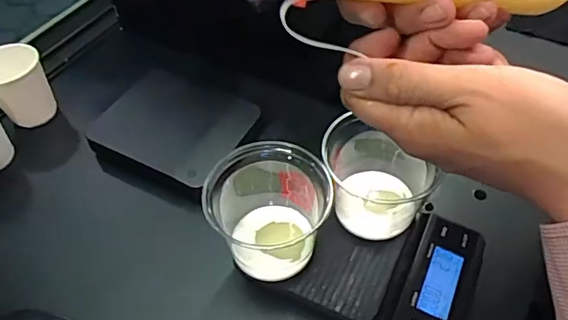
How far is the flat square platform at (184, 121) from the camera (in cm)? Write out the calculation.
Edges: (86, 136), (260, 110)
Physical size ~ 19.5 cm
Size in the image = sqrt((260 - 86)**2 + (136 - 110)**2) = 176 px
Focal length ~ 500 px
Depth = focal length * physical size / size in the image = 500 * 19.5 / 176 = 55.4 cm
